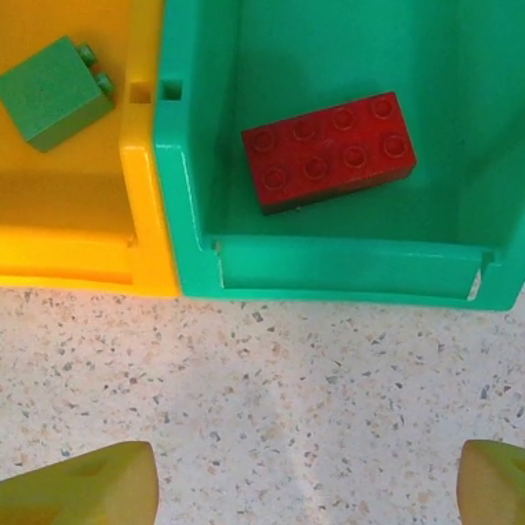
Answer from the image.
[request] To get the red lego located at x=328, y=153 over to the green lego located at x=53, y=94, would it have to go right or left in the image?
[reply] Left.
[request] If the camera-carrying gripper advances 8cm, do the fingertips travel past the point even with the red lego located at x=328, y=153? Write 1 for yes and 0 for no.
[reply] 0
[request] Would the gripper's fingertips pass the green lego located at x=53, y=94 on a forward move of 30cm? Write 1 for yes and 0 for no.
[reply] 1
